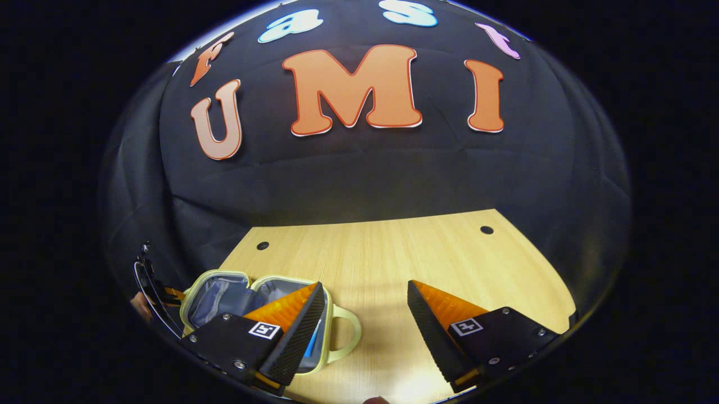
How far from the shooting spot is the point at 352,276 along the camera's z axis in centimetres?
44.7

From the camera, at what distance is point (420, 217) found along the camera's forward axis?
2.173ft

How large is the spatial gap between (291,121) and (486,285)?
717mm

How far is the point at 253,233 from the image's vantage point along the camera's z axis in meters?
0.659

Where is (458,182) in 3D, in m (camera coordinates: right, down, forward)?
(0.314, -0.094, 0.526)

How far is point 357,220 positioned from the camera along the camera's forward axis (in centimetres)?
63.7

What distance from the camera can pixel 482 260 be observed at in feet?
1.402

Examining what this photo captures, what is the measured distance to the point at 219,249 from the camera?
24.45 inches

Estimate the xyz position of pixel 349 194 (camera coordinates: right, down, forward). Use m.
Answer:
(-0.039, -0.049, 0.565)

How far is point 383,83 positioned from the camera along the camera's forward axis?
13.35 inches

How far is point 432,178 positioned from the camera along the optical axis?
1.704 feet

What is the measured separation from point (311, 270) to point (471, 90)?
0.747m

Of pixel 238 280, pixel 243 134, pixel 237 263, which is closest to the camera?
pixel 238 280

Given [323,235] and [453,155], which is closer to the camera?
[453,155]

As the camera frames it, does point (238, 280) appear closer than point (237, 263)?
Yes

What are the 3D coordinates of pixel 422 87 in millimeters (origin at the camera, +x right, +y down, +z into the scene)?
(154, -347, 340)

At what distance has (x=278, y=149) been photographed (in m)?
0.460

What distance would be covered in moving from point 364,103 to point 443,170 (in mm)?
319

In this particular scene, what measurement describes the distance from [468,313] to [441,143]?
0.485 m

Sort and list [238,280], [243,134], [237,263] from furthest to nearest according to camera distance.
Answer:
[237,263] > [243,134] > [238,280]

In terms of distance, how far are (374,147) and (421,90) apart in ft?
0.734

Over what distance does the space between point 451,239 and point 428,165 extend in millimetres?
279

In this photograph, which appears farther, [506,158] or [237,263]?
[237,263]
